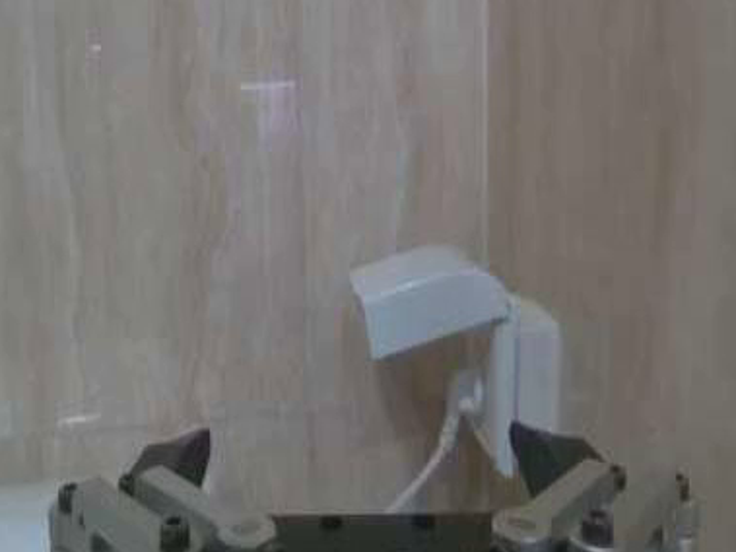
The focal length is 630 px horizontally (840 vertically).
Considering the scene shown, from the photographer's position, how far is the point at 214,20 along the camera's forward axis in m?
0.527

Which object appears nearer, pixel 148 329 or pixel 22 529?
pixel 22 529

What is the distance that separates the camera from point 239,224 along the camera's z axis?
21.01 inches

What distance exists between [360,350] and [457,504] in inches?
5.26

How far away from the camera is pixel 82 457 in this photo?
20.46 inches

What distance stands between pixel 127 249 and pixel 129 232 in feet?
0.037

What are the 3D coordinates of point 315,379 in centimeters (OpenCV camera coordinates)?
(-4.6, 6.7, 54.5)

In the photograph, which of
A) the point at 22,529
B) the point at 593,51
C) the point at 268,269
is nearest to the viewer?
the point at 22,529

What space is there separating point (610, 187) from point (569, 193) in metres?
0.055

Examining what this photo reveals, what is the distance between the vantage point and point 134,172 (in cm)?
52.1

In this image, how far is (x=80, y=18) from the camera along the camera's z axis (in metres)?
0.512

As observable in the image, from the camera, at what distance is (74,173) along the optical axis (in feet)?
1.688

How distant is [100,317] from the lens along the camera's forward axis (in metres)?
0.520

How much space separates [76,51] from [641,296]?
0.462 metres

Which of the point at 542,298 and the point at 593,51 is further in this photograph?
the point at 542,298

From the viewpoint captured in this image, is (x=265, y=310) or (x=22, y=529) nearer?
(x=22, y=529)

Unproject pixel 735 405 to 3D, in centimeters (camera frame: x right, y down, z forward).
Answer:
(20.1, 5.3, 35.4)

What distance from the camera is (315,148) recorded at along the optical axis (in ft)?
1.775

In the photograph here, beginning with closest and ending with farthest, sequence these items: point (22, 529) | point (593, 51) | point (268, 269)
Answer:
point (22, 529), point (593, 51), point (268, 269)

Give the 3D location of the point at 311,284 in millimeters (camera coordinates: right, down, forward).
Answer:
(-50, 5, 543)

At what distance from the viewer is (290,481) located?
0.543m

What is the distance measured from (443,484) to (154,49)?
377 mm

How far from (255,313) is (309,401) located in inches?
2.90
